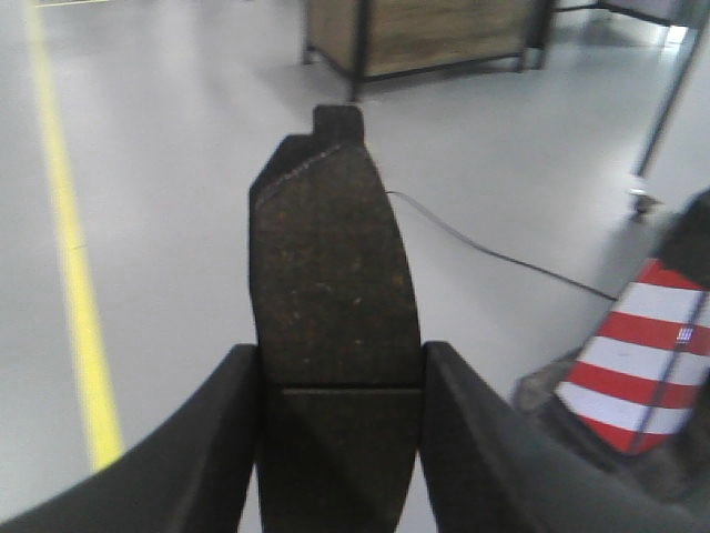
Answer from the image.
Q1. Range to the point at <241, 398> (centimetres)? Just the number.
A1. 10.0

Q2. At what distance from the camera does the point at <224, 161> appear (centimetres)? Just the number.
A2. 228.1

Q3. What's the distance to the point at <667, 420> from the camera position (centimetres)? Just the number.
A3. 111.2

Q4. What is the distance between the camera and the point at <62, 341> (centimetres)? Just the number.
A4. 147.1

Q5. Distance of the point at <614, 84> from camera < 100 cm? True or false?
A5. false

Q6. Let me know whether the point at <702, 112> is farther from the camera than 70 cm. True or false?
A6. true

